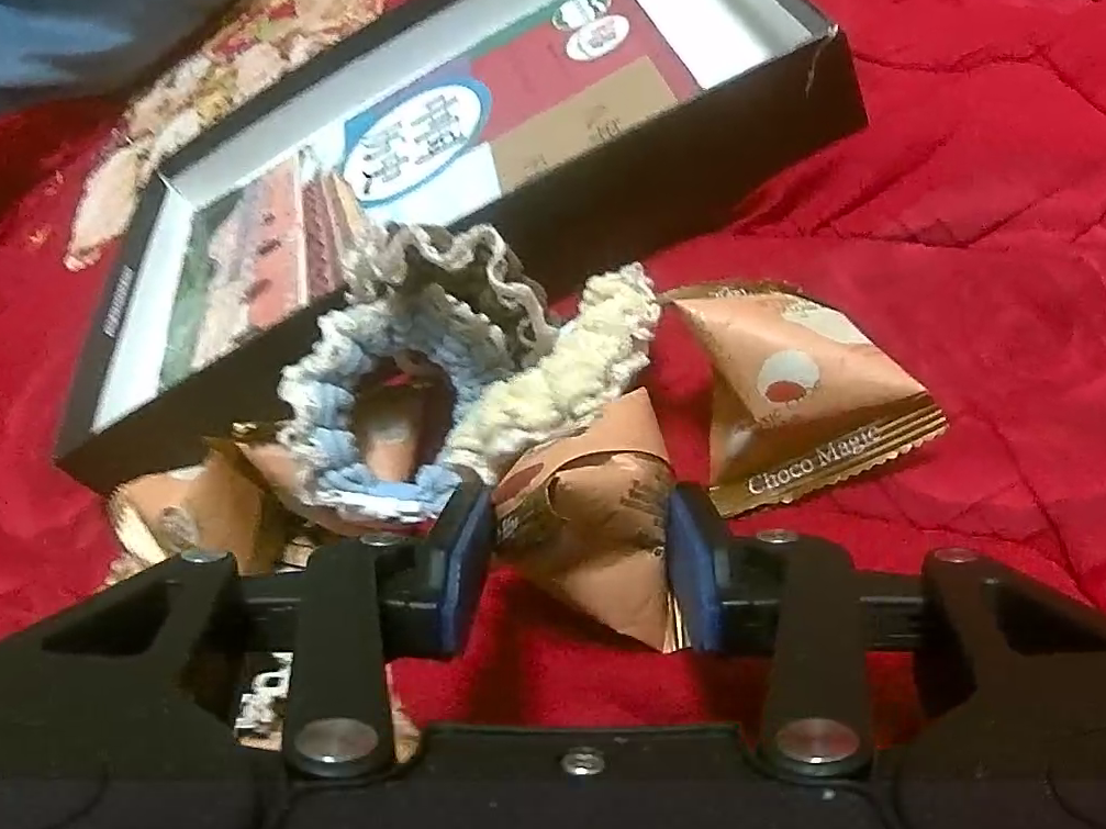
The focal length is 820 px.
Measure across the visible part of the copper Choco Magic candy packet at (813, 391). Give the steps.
Actual size ≈ 4.7 cm
Edges: (790, 287), (834, 484)
Size in the image = √((834 − 790)² + (484 − 287)²) = 202 px
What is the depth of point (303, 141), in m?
0.420
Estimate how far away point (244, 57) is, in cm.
59.0
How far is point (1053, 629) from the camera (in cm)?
6.9
